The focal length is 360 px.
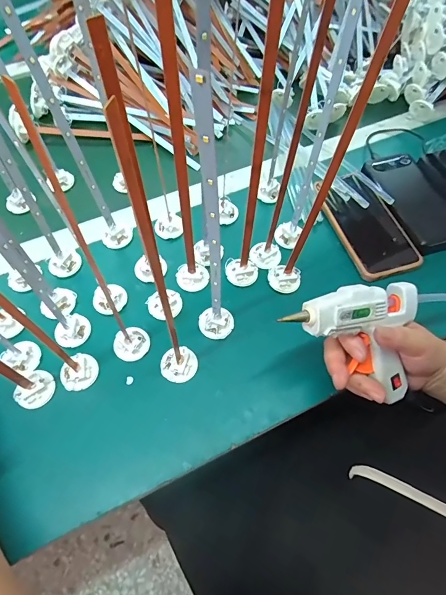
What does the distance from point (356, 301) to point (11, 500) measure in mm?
346

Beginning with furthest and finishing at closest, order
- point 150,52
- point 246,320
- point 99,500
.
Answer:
point 150,52 → point 246,320 → point 99,500

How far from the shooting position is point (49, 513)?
32.0 cm

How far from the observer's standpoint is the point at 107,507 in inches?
13.00

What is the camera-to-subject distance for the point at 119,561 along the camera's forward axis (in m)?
0.887

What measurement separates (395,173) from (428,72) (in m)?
0.209

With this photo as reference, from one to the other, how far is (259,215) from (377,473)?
358 mm

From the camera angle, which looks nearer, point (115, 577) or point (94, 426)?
point (94, 426)

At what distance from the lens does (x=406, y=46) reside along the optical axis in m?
0.595

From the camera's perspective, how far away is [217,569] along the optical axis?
469 millimetres

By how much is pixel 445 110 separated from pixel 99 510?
74.7 cm

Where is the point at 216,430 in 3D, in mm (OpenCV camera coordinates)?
(-7, 132, 361)

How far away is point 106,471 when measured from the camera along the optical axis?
344mm

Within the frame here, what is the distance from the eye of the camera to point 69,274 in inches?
17.23

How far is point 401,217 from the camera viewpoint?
0.474 m

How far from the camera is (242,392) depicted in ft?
1.259

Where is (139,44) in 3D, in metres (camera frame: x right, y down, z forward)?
(-0.133, -0.399, 0.566)

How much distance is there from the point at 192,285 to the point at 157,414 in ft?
0.498

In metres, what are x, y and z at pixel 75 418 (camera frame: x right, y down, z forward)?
(-0.150, 0.123, 0.364)

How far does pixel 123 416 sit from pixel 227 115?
488mm

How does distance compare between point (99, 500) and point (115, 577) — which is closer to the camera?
point (99, 500)

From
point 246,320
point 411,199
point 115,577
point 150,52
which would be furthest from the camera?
point 115,577
